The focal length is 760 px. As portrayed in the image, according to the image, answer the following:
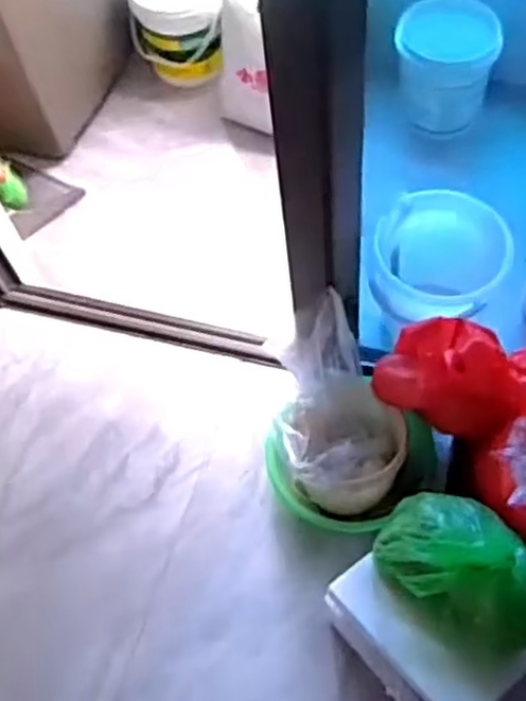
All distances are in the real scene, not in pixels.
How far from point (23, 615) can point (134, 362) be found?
0.590m

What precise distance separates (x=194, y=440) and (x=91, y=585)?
0.364 meters

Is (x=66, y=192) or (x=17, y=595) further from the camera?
(x=66, y=192)

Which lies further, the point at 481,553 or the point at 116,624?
the point at 116,624

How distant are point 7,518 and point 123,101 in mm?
1244

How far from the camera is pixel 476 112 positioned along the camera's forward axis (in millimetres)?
2012

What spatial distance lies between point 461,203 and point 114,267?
90.8 cm

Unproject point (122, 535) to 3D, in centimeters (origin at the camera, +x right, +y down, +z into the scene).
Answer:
(-28.8, 38.3, 158.5)

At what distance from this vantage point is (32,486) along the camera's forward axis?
167.9 centimetres

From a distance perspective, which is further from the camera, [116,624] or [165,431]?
[165,431]

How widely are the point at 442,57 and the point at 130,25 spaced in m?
0.850

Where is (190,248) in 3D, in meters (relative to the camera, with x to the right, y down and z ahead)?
(-0.188, -0.265, 2.082)

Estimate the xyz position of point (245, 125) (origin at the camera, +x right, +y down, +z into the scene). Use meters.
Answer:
(-0.042, -0.597, 2.114)

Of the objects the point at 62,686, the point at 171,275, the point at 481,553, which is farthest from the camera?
the point at 171,275

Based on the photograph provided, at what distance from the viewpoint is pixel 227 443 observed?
1.655 meters

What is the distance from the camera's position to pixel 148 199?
2.095 m

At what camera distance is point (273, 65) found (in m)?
1.066

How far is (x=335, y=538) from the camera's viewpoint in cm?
147.7

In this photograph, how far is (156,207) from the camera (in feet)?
6.866

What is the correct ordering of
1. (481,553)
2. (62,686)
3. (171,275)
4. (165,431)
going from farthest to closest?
(171,275) → (165,431) → (62,686) → (481,553)

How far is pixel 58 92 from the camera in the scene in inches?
81.12

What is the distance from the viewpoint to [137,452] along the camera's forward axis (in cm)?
167.8

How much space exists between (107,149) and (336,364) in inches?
42.10
